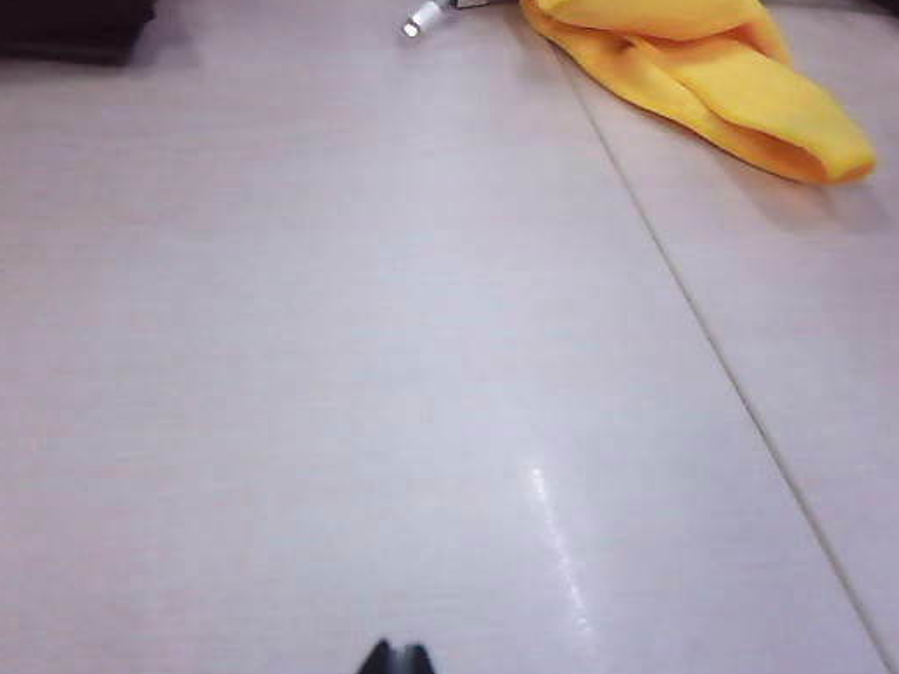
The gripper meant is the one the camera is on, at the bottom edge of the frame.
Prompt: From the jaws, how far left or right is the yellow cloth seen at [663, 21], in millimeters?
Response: That's 109 mm to the right.

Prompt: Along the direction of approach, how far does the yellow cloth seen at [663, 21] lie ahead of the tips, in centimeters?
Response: Roughly 40.5 cm ahead of the tips.

